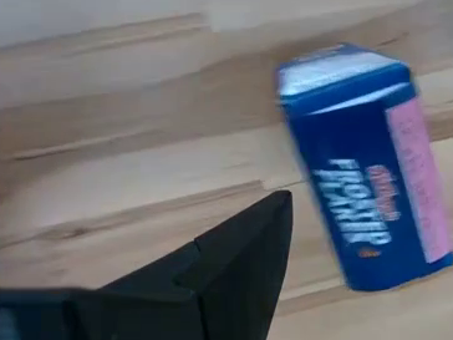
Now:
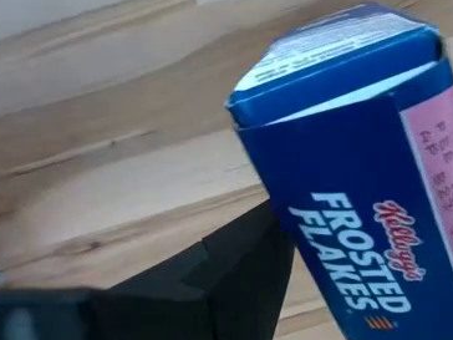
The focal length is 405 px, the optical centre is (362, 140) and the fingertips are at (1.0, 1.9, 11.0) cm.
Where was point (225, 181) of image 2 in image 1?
[217, 179]
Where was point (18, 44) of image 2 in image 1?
[46, 46]
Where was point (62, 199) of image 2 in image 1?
[57, 186]
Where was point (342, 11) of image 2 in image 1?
[328, 49]
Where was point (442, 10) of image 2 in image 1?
[405, 55]
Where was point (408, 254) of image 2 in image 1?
[388, 202]
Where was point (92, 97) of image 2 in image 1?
[104, 98]
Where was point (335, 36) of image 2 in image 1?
[339, 65]
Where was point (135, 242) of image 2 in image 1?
[122, 229]
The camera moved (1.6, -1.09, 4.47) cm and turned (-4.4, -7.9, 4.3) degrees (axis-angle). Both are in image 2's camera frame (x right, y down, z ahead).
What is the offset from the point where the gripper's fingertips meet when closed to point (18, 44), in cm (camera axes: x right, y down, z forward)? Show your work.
Match in image 1: (46, 46)
Lens distortion: small
Corrected for the turn = (46, 46) rotated by (4.4, 7.9, -4.3) degrees = (116, 43)
Shift in x = 116 - 18 = 98 px
Pixels from centre = 116 - 362 = -246 px
Depth = (focal length * move right - pixels from centre * move ahead) / shift = (405 * 1.6 - (-246) * 4.47) / 98 = (648 - (-1099.62)) / 98 = 1747.62 / 98 = 17.8 cm
Right of the camera ≈ -15.4 cm
Down from the camera ≈ -4.3 cm
From the fingertips = (right, down, depth) - fingertips = (-15.4, -4.3, 17.8) - (1.0, 1.9, 11.0) = (-16.4, -6.2, 6.8) cm
Would closing now pinch that exact spot? no
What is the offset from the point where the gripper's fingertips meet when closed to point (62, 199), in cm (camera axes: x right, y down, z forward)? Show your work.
Match in image 1: (57, 186)
Lens distortion: small
Corrected for the turn = (57, 186) rotated by (4.4, 7.9, -4.3) degrees = (141, 171)
Shift in x = 141 - 62 = 79 px
Pixels from centre = 141 - 362 = -221 px
Depth = (focal length * move right - pixels from centre * move ahead) / shift = (405 * 1.6 - (-221) * 4.47) / 79 = (648 - (-987.87)) / 79 = 1635.87 / 79 = 20.7 cm
Right of the camera ≈ -15.5 cm
Down from the camera ≈ 3.1 cm
From the fingertips = (right, down, depth) - fingertips = (-15.5, 3.1, 20.7) - (1.0, 1.9, 11.0) = (-16.5, 1.2, 9.7) cm
Would closing now pinch that exact spot? no
